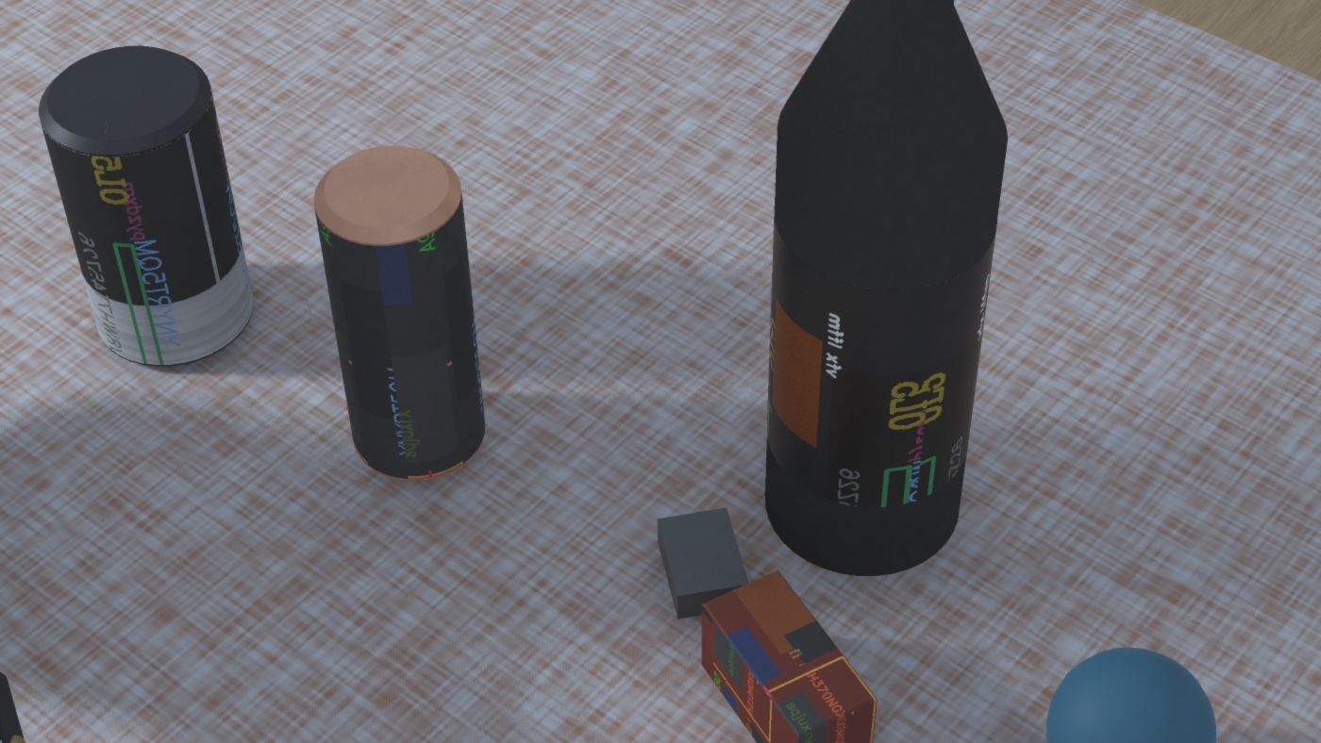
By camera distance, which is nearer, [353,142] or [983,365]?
[983,365]

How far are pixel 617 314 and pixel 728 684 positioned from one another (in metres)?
0.207

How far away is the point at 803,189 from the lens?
0.714m

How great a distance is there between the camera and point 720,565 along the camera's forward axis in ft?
2.691

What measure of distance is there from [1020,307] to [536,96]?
257mm

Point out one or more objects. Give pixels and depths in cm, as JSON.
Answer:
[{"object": "can", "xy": [402, 309], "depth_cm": 79.8}]

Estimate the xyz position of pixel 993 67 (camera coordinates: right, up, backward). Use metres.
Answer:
(0.159, 0.145, -1.049)

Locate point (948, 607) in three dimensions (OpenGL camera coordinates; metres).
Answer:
(0.108, -0.088, -0.823)

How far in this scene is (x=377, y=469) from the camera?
2.841 feet

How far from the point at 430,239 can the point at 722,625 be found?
0.171 meters

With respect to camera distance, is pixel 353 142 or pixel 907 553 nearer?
pixel 907 553

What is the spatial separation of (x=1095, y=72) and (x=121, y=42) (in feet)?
1.544

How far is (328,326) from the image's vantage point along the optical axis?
931 mm

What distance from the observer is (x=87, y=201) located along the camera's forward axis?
2.787 feet

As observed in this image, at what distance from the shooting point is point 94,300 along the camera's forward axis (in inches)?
35.39

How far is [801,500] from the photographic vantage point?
2.683ft

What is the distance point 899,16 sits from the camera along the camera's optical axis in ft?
2.212

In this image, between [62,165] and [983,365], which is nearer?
[62,165]
